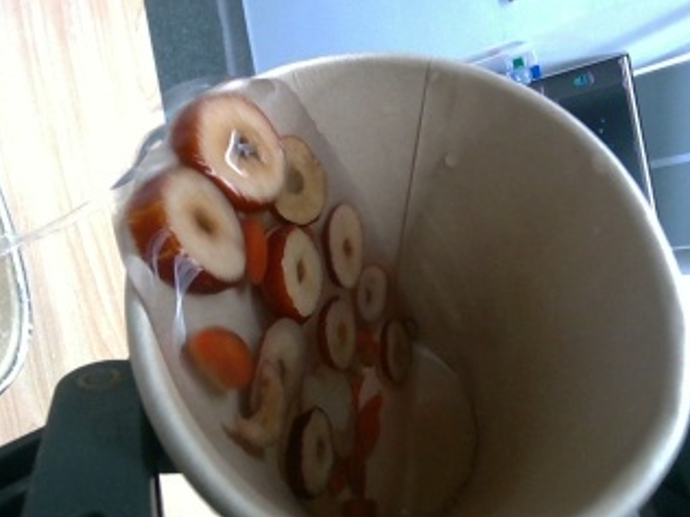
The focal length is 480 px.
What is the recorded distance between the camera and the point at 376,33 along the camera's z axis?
141.4cm

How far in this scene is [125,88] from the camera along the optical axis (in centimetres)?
44.7

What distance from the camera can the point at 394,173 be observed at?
4.17 inches

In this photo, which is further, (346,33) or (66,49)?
(346,33)

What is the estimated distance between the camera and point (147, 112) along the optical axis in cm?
46.7

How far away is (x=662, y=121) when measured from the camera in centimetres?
158.5

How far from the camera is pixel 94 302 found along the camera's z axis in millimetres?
384

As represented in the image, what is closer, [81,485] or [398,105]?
[81,485]

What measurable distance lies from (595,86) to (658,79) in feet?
0.929

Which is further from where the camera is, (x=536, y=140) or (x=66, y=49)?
(x=66, y=49)

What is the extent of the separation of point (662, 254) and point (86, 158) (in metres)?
0.431

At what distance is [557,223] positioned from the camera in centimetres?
8.6

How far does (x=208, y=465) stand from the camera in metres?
0.055

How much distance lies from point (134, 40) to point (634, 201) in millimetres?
513

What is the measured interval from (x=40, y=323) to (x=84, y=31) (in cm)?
26.0

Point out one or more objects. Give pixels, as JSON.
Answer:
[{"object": "sliced dried fruit", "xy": [293, 267]}]

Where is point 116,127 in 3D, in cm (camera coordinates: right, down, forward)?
(-21.0, -12.1, 43.0)

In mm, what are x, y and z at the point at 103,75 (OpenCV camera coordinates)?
(-220, -168, 425)
